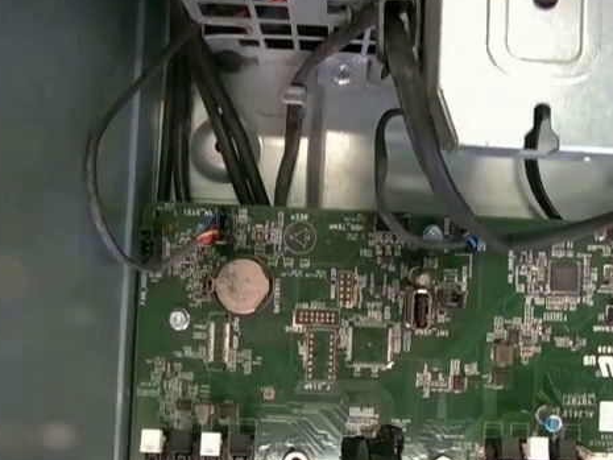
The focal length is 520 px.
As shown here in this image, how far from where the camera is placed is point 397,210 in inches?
8.36

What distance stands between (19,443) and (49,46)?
4.00 inches

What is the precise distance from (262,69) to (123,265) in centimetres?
9.9

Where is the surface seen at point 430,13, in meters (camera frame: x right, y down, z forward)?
(0.031, -0.053, 0.128)

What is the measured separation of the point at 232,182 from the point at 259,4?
2.74 inches

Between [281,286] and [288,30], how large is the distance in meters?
0.095

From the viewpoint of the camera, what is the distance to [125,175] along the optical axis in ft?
0.632

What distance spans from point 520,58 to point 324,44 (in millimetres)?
92

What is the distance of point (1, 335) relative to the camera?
4.91 inches

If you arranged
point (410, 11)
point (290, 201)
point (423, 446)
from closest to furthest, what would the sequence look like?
point (410, 11) < point (423, 446) < point (290, 201)

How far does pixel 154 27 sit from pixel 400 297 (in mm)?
140

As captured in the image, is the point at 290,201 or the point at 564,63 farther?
the point at 290,201

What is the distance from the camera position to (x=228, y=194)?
0.723ft

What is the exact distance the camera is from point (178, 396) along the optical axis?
0.200 m

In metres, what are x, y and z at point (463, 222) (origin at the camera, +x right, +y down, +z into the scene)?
(0.047, -0.002, 0.154)

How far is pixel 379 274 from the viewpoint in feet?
0.656

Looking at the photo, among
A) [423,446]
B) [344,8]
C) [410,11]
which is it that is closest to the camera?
[410,11]

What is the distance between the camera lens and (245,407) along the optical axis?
199 mm

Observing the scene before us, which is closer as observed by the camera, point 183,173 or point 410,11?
point 410,11

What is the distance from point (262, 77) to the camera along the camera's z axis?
0.224 m

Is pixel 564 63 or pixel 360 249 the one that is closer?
pixel 564 63

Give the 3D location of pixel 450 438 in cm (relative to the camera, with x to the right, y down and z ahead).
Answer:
(5.5, 8.0, 19.6)

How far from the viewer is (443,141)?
0.417ft
